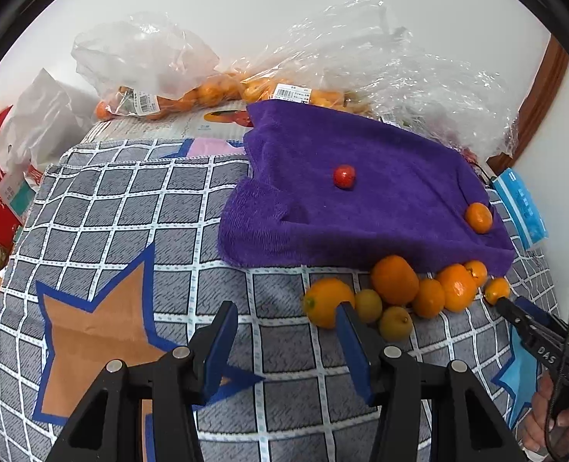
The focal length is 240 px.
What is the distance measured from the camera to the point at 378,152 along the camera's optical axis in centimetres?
29.8

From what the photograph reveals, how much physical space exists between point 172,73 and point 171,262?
0.210 metres

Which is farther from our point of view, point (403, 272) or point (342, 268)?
point (342, 268)

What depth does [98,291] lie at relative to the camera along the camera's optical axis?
132 mm

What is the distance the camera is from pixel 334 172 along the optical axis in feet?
0.751

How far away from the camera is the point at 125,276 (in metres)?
0.145

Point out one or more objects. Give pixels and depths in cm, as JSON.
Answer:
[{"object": "grey checked cloth", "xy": [136, 218], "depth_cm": 17.8}]

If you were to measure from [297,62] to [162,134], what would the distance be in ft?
0.726

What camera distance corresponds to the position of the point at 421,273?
19.2 cm

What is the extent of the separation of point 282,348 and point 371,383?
0.277ft

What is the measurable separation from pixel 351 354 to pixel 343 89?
38.2cm

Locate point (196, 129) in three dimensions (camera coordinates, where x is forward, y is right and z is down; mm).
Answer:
(267, -111, -131)

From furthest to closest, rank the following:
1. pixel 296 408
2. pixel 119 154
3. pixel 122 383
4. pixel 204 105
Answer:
1. pixel 204 105
2. pixel 119 154
3. pixel 296 408
4. pixel 122 383

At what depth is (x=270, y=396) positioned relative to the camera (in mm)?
116

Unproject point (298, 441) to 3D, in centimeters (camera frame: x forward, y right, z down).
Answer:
(9.9, 0.8, 12.5)

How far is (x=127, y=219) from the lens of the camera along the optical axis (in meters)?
0.176

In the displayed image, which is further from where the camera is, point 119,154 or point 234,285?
point 119,154

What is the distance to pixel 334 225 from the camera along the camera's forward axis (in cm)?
20.3
